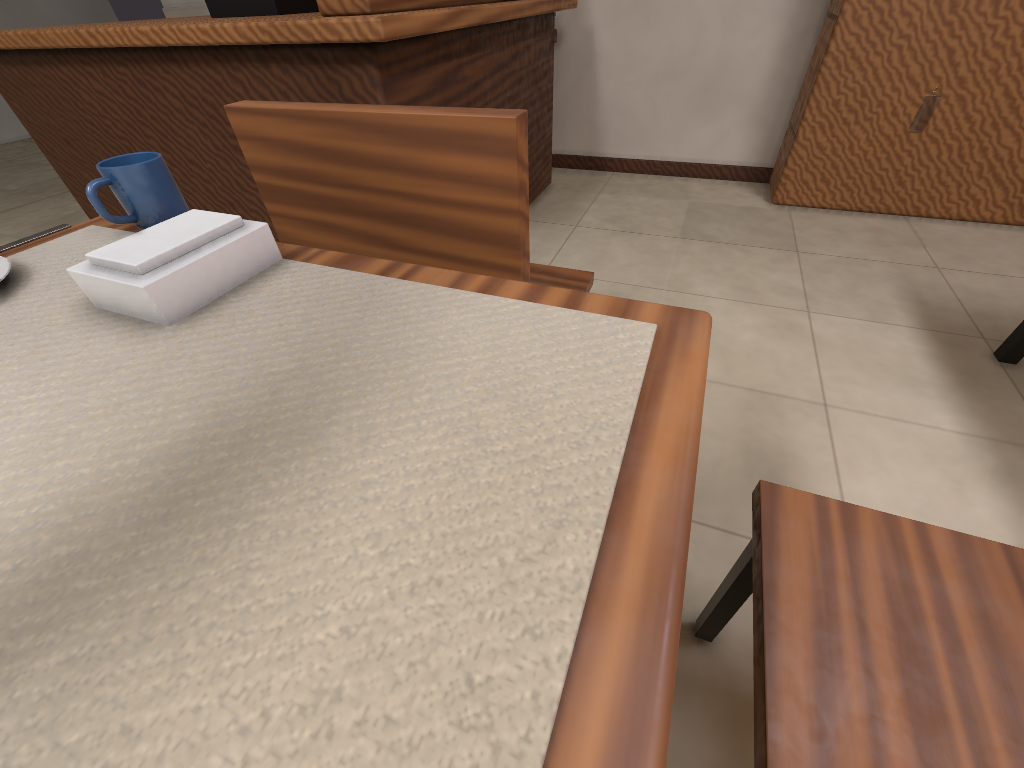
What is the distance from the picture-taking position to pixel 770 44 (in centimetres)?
236.7

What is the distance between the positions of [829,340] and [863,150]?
138.0 centimetres

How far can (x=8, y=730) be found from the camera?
7.70 inches

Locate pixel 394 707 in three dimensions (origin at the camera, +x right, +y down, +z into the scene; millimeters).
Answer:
(-54, 148, 196)

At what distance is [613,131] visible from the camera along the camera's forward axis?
292.0 centimetres

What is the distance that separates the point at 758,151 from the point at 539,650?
3325mm

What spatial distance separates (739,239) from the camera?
2.192 m

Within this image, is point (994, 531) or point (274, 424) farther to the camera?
point (994, 531)

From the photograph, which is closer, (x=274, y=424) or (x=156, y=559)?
(x=156, y=559)

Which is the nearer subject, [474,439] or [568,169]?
[474,439]

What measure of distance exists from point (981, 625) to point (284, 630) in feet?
2.231

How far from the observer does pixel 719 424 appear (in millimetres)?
1286

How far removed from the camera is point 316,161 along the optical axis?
614 mm

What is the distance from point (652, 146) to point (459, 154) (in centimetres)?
288.8

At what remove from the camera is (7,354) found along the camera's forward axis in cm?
41.5

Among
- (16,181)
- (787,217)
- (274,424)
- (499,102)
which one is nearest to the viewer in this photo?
(274,424)

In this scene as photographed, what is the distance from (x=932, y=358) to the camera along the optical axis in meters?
1.464

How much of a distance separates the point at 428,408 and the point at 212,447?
159 mm

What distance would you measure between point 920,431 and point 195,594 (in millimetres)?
1681

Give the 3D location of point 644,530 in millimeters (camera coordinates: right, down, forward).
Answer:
(80, 88, 259)

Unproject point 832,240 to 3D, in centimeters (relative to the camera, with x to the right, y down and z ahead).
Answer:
(160.1, -71.7, 214.1)

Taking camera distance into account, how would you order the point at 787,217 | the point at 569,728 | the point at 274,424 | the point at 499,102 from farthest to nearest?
1. the point at 787,217
2. the point at 499,102
3. the point at 274,424
4. the point at 569,728

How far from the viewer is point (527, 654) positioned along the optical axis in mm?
209
